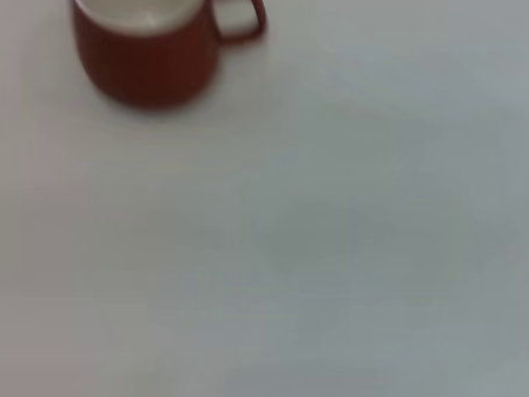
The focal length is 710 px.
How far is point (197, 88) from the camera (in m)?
0.498
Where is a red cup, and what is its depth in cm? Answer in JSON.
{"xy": [150, 39], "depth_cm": 43.7}
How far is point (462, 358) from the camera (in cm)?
46.6
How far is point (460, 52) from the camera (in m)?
0.553
